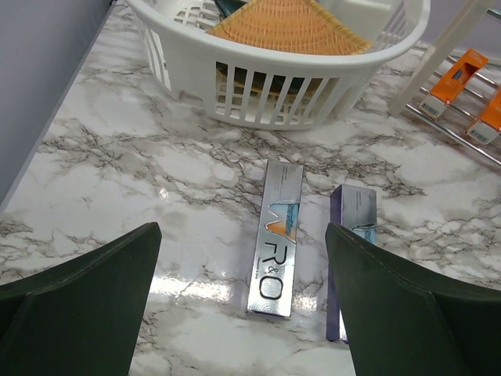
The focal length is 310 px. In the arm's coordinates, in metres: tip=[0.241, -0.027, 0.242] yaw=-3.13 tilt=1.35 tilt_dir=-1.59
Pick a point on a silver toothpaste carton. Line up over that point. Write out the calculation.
Silver toothpaste carton: pixel (272, 278)
Spot straight below the gripper: (219, 297)
Gap right in the image ≈ 0.054 m
Gap up in the image ≈ 0.015 m
Image right, in the arm's axes = (cos(yaw), sin(yaw)) = (cos(-3.13), sin(-3.13)) = (-1.000, -0.012)
Image up, in the arm's axes = (-sin(yaw), cos(yaw)) = (0.012, -1.000)
Move = gap right * image right + gap up * image up = 0.054 * (-1.000, -0.012) + 0.015 * (0.012, -1.000) = (-0.054, -0.016) m
New position = tip + move = (0.241, -0.027) + (-0.054, -0.016) = (0.187, -0.043) m
Distance to move = sqrt((-0.054)^2 + (-0.016)^2) = 0.056 m
Already lined up (within 0.02 m)? 0.056 >= 0.02, so no
